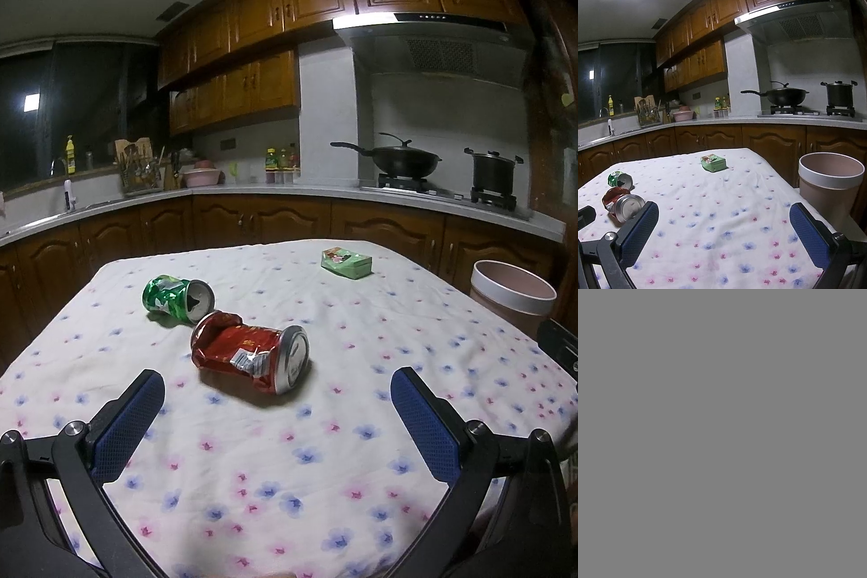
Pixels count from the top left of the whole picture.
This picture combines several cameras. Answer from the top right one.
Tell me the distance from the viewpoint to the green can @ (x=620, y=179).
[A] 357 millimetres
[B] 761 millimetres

[A]

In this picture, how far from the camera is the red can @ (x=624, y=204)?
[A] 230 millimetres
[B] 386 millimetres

[A]

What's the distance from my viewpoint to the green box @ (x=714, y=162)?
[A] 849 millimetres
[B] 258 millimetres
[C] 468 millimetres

[C]

